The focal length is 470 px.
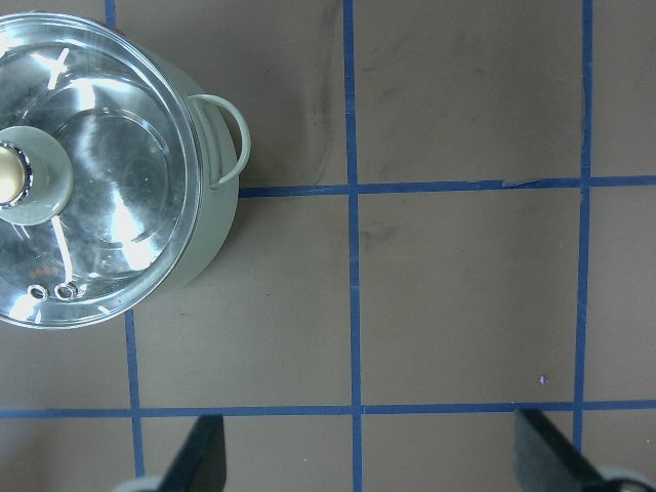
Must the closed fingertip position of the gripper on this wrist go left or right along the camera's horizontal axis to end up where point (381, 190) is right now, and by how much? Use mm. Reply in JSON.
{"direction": "right", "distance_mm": 38}

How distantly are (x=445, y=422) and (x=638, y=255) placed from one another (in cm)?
26.7

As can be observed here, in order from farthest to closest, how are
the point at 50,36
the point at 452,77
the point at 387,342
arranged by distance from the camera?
the point at 387,342 > the point at 452,77 > the point at 50,36

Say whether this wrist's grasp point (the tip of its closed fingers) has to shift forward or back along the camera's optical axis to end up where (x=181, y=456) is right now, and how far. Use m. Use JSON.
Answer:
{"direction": "back", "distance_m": 0.039}

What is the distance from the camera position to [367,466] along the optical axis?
52.2 cm

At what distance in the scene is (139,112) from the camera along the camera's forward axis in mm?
376

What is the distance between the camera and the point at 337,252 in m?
0.497

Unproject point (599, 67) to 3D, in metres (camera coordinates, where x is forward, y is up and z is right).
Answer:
(0.468, 0.175, 0.263)

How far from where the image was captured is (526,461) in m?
0.137

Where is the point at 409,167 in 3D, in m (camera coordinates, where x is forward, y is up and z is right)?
(0.485, 0.077, 0.077)

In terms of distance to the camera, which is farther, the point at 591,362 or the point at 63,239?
the point at 591,362

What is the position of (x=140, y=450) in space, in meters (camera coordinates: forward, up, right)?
(0.528, -0.232, -0.216)

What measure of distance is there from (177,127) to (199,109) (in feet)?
0.073

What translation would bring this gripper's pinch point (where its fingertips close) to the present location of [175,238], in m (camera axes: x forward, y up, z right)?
(0.205, 0.064, -0.133)

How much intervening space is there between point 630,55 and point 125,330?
59.3 cm

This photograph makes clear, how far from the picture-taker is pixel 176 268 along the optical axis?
373mm

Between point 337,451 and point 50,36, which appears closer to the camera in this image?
point 50,36

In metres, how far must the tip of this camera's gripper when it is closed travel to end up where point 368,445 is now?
0.395

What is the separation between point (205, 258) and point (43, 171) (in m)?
0.145

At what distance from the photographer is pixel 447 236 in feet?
1.612

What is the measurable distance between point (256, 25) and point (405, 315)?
0.334 meters

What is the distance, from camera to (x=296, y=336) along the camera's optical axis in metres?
0.508

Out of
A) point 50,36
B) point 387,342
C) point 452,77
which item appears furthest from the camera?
point 387,342

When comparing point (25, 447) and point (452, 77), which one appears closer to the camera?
point (452, 77)

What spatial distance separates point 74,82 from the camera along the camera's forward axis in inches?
14.95

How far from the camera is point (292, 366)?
512 mm
